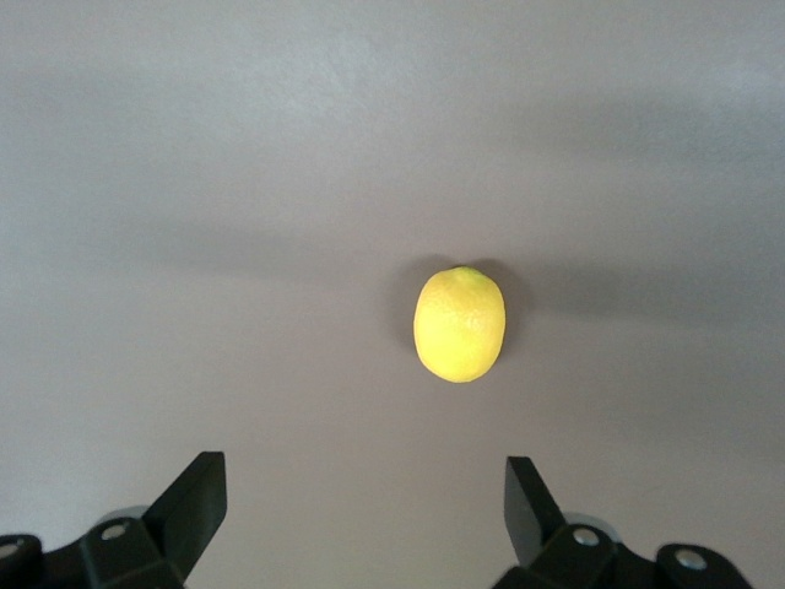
**Quick one: is the lemon under 0.03 m wide? Yes or no?**
No.

